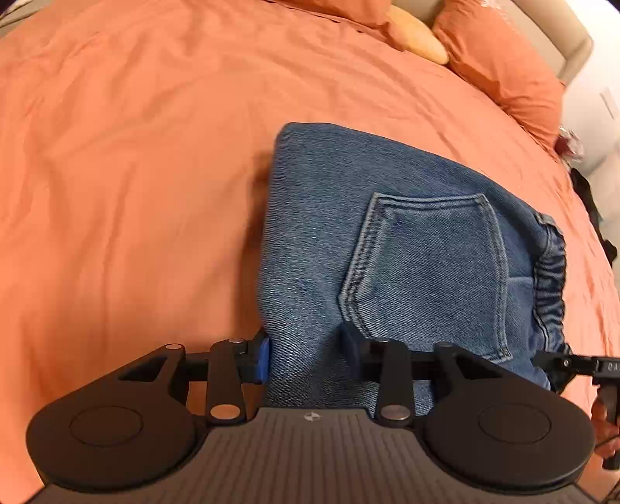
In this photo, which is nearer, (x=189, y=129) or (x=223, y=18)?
(x=189, y=129)

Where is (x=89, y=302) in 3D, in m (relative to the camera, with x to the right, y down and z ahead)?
(-0.116, 0.022, 0.117)

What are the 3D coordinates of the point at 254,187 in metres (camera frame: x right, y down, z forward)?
(-0.040, -0.049, 0.191)

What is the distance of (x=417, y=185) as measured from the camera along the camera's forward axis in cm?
16.1

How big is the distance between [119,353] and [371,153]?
0.18 m

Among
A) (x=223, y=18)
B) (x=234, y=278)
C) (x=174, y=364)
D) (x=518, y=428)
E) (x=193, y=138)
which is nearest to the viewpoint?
(x=518, y=428)

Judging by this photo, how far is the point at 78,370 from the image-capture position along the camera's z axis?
0.10m

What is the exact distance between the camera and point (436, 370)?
0.259 ft

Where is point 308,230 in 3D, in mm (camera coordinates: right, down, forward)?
(-2, -14, 138)

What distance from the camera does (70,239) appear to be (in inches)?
4.88

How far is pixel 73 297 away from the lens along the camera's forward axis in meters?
0.11

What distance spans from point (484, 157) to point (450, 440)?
0.47 m

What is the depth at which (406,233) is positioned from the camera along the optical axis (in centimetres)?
14.8

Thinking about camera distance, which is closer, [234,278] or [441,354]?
[441,354]

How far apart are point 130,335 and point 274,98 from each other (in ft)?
0.78

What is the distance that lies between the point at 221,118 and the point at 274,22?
31.5cm

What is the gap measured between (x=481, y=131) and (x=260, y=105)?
44.3 centimetres

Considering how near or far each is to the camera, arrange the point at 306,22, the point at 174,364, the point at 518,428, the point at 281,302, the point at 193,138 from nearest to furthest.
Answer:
the point at 518,428 → the point at 174,364 → the point at 281,302 → the point at 193,138 → the point at 306,22

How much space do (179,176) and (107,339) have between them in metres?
0.11

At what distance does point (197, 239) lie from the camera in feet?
0.53

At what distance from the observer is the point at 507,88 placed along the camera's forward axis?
0.62 m

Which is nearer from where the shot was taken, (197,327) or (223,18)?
(197,327)

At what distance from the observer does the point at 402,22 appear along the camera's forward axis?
519 mm
